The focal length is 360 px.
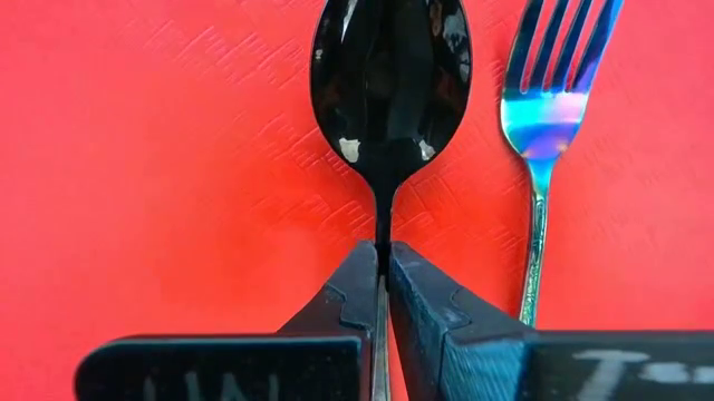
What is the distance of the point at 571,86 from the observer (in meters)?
0.110

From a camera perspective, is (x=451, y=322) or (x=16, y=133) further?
(x=16, y=133)

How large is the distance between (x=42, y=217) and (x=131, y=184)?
3.9 centimetres

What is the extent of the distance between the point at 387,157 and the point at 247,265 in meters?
0.068

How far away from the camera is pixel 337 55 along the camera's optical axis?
9.2 centimetres

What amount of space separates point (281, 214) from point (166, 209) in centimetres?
4.2

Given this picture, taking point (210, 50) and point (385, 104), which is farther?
point (210, 50)

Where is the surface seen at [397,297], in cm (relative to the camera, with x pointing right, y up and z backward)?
(1.1, -2.4, -8.7)

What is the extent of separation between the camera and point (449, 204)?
123mm

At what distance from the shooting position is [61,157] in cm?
13.0

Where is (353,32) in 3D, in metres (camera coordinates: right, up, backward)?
(0.000, 0.042, -0.090)

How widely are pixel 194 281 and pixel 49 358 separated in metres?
0.073

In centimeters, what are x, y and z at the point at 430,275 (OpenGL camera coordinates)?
(1.7, -1.7, -8.0)

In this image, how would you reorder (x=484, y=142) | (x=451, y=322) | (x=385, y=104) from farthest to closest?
(x=484, y=142) → (x=385, y=104) → (x=451, y=322)

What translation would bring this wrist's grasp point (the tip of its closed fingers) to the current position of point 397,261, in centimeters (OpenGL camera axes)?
(0.0, 0.4, 2.1)

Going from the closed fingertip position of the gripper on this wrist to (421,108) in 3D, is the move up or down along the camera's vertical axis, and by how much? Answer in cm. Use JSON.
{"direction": "up", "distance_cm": 4.2}

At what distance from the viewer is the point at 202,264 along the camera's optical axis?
0.134 m

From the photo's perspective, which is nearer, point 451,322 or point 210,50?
point 451,322

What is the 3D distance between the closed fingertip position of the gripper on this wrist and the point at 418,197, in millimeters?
27

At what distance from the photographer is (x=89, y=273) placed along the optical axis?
0.451 ft

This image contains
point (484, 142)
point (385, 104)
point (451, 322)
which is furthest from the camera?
point (484, 142)

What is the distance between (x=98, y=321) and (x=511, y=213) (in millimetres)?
160

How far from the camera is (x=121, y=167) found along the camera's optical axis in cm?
12.8

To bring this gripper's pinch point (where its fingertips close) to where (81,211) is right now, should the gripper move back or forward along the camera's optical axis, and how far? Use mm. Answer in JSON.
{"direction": "forward", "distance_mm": 24}

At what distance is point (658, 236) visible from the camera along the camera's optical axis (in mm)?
118

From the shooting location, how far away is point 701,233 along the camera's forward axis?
0.384ft

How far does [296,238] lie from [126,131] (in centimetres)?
7.0
